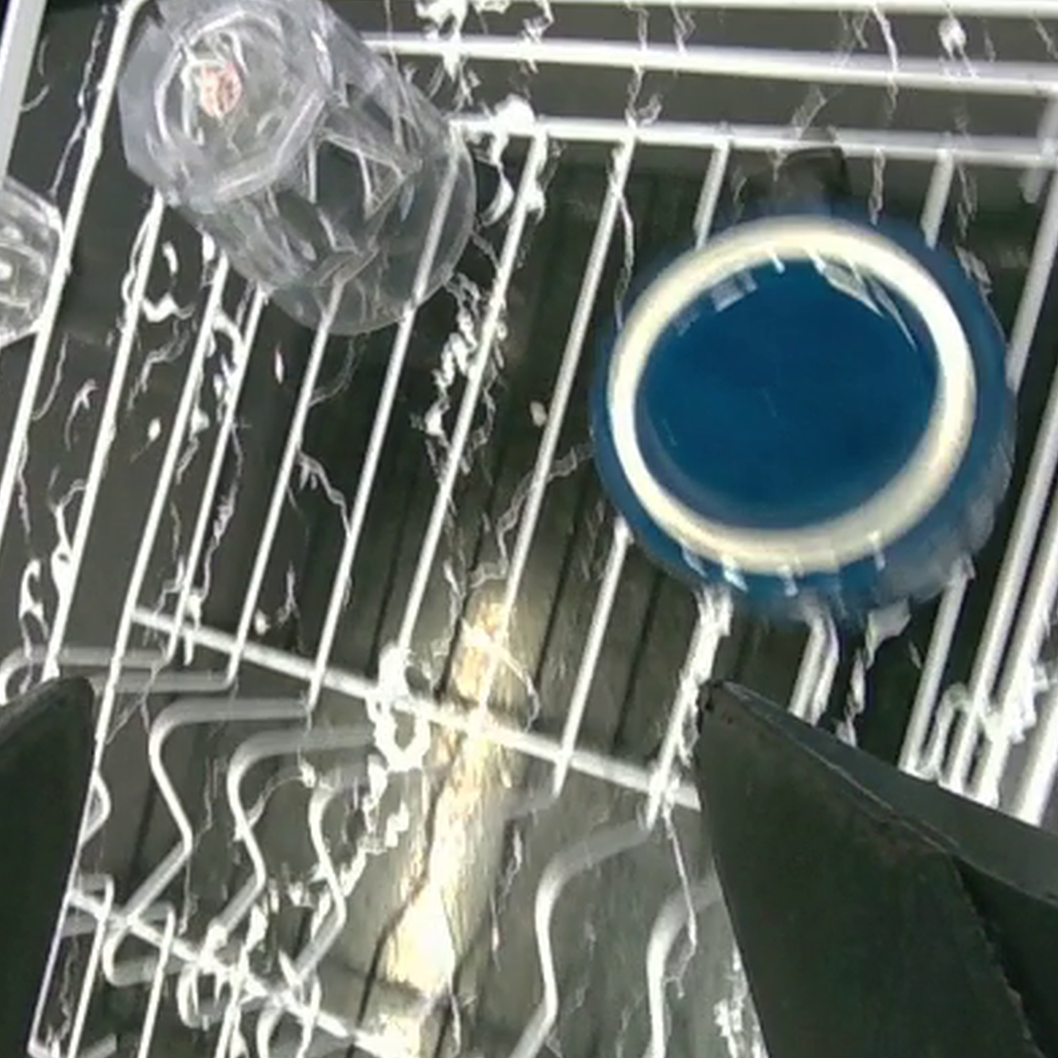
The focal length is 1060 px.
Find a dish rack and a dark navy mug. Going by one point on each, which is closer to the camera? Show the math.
Dish rack: at (391, 788), depth ~ 36.6 cm
Dark navy mug: at (805, 404), depth ~ 21.4 cm
Compare the depths: 21.4 < 36.6
Closer: dark navy mug
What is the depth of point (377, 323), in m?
0.35
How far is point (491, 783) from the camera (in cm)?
35.1
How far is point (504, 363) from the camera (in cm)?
35.7
